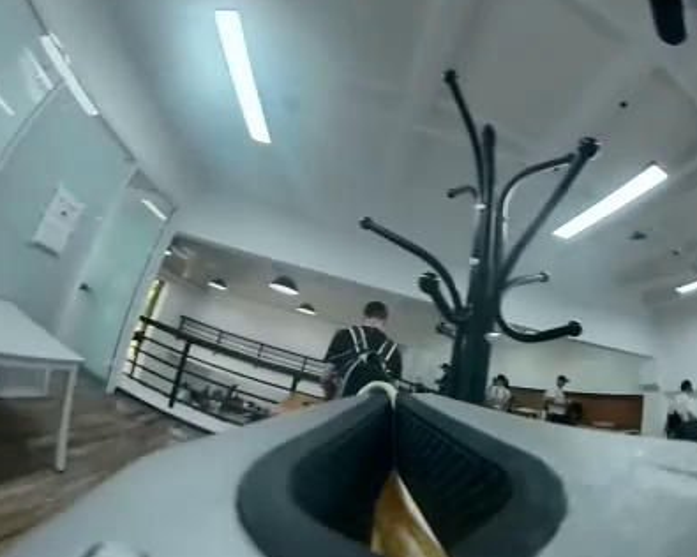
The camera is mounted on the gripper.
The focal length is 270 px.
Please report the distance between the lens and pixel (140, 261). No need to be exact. Pixel (140, 261) sits about 2.7 m away.
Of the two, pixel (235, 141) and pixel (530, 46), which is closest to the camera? Pixel (530, 46) is in front.
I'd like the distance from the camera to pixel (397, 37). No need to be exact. It's 1.7 m away.
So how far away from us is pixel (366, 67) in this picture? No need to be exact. The depth is 2.0 m.
